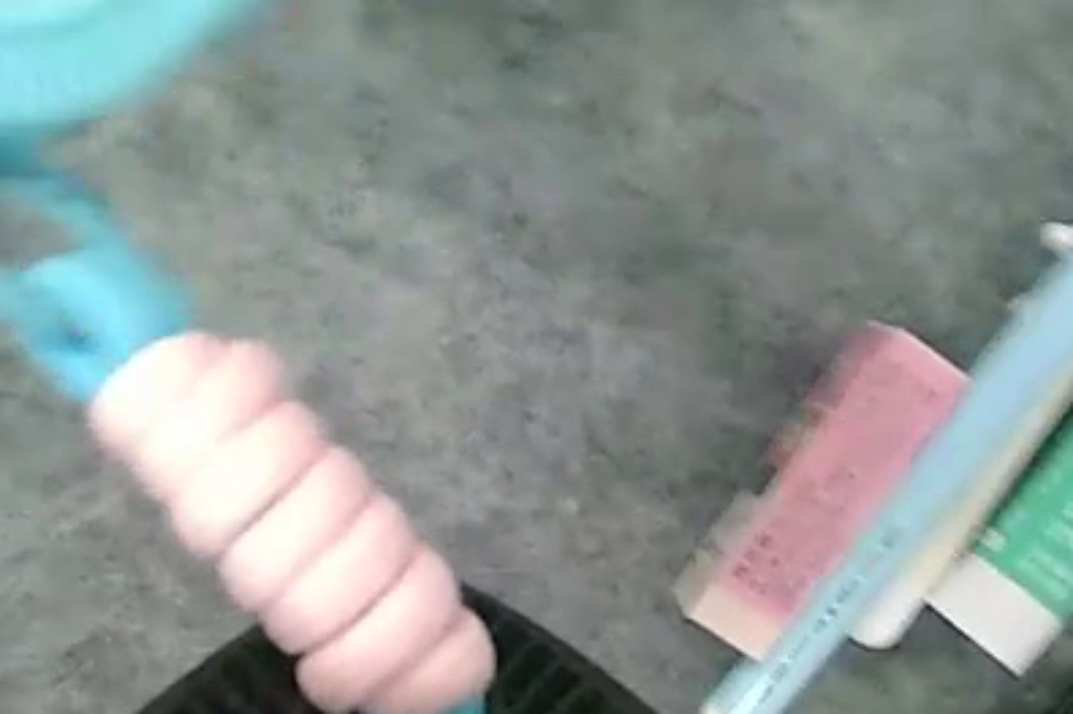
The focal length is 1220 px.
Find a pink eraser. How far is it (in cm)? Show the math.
Location: (889, 389)
Edges: (715, 633), (923, 342)
Span in the image = √((923 − 715)² + (633 − 342)²) = 358 px
Real span ≈ 5.9 cm
Distance = focal length × real span ÷ span in the image = 1220 × 5.9 ÷ 358 = 20.1 cm
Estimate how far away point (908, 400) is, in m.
0.202
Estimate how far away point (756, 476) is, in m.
0.214
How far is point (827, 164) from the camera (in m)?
0.207
